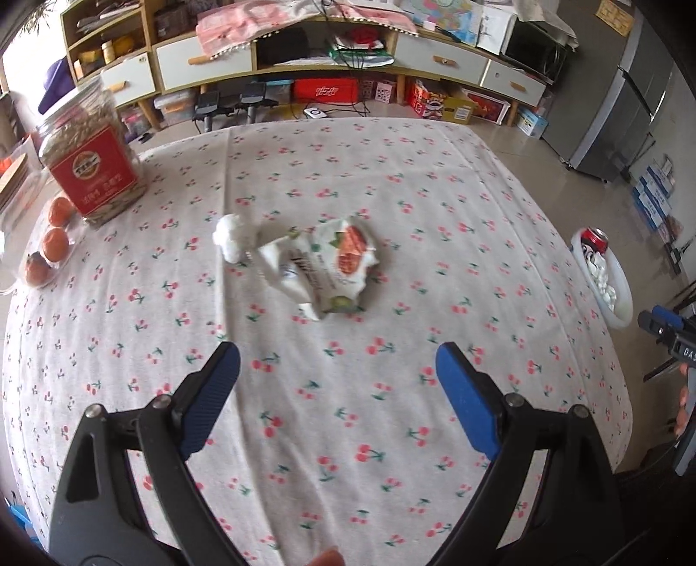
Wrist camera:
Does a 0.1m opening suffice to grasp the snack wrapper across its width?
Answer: yes
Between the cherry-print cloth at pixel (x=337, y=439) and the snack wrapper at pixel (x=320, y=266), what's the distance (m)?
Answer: 0.126
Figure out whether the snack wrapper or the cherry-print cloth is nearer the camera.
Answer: cherry-print cloth
